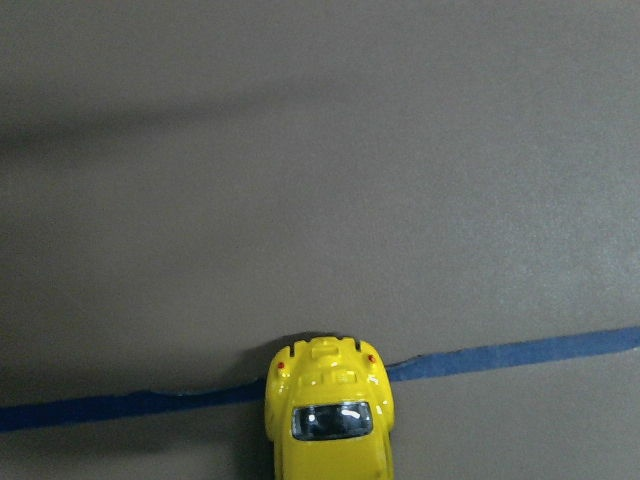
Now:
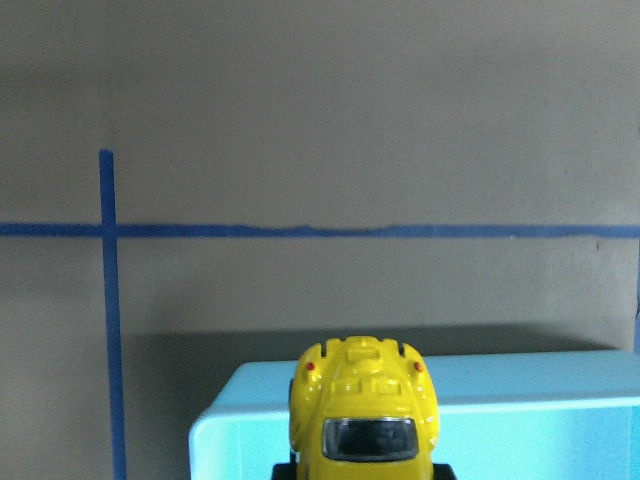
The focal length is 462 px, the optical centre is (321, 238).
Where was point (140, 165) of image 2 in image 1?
out of view
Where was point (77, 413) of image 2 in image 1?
out of view
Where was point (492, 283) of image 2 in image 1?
[608, 431]
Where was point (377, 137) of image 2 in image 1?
[374, 200]
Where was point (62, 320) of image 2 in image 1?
out of view
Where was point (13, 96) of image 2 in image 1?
out of view
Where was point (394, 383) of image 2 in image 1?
moved
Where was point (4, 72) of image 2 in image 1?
out of view
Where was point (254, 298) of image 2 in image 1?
out of view
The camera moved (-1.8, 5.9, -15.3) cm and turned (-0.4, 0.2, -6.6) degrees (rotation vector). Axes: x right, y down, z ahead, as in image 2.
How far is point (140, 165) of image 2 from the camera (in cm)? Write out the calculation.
Match in image 1: out of view, so can't triangulate
Depth by eye: about 33.0 cm
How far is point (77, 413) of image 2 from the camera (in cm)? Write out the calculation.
Match in image 1: out of view, so can't triangulate
Depth by eye: about 34.3 cm
